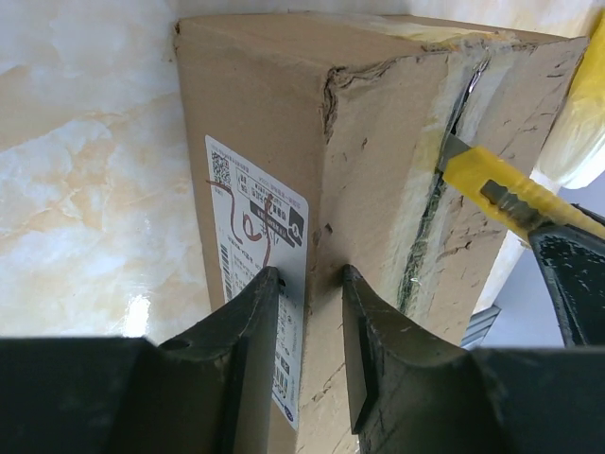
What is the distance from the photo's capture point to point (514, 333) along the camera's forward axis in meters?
0.788

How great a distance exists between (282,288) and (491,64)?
0.379 feet

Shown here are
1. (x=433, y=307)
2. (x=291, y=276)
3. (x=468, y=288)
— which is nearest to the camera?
(x=291, y=276)

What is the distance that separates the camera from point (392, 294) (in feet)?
0.588

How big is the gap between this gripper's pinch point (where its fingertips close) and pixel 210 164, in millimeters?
66

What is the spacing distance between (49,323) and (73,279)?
0.027 meters

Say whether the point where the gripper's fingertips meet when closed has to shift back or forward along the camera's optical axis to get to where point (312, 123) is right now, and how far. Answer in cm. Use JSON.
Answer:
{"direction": "back", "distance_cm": 4.9}

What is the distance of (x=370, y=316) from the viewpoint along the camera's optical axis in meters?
0.092

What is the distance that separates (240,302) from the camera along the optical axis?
0.103 meters

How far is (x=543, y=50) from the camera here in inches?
6.16

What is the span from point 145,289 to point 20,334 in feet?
0.196

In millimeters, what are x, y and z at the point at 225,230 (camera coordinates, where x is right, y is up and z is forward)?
(-38, -1, 173)

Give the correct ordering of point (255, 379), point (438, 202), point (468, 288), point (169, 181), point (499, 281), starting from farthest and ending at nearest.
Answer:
point (499, 281) > point (468, 288) > point (169, 181) > point (438, 202) > point (255, 379)

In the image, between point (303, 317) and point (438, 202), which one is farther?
point (438, 202)

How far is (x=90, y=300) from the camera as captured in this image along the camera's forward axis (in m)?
0.194

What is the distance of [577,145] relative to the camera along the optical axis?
0.454 m

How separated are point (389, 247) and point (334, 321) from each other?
38mm

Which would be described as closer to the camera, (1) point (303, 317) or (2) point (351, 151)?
(2) point (351, 151)

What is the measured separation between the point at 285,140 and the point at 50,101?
101 millimetres

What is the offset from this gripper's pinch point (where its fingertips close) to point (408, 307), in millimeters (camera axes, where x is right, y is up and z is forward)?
(54, -24, 51)

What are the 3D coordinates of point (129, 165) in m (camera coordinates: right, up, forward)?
(-0.084, 0.029, 0.173)

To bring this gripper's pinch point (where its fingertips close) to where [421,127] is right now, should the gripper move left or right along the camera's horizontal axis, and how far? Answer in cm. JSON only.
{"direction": "right", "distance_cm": 3.9}

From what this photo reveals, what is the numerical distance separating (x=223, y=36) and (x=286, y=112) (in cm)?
4.2

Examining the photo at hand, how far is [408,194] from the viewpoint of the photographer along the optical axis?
146 mm

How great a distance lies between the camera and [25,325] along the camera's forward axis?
0.178m

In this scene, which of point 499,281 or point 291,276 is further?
point 499,281

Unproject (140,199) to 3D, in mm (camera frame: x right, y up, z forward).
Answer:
(-84, 14, 184)
